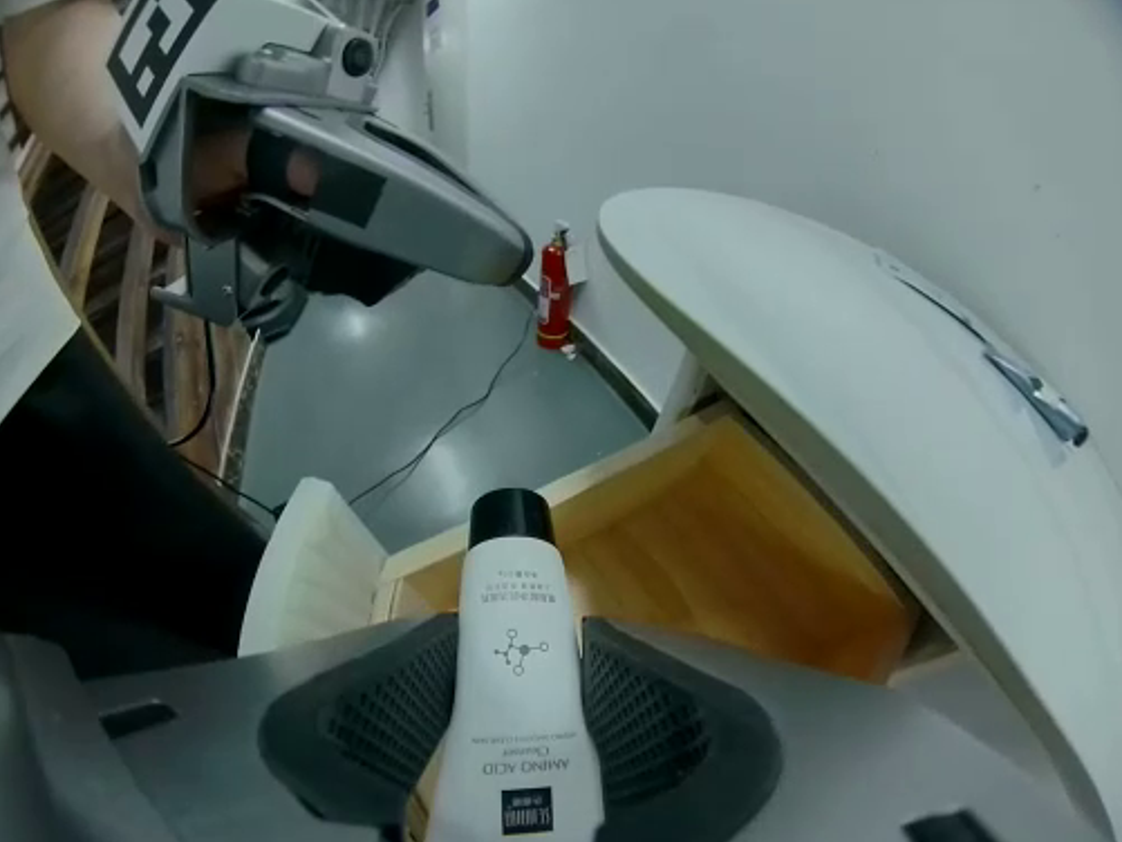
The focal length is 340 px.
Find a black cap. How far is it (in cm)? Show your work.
Location: (511, 511)
Edges: (472, 519), (550, 514)
Size in pixels = √((550 - 472)² + (519 - 514)²) = 78 px
Actual size ≈ 2.8 cm
Distance from the camera = focal length × actual size / size in pixels = 340 × 2.8 / 78 = 12.2 cm
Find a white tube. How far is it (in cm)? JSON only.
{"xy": [540, 751], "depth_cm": 7.3}
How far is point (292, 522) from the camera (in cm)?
11.2
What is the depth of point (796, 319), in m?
0.10
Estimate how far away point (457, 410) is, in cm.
113.1
